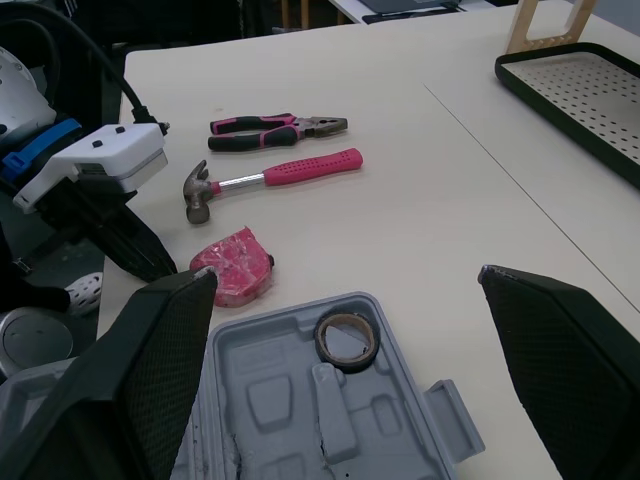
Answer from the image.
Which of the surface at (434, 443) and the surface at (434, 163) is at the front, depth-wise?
surface at (434, 443)
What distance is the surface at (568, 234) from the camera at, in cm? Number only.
35.6
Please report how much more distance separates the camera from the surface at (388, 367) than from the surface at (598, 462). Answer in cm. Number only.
19.7
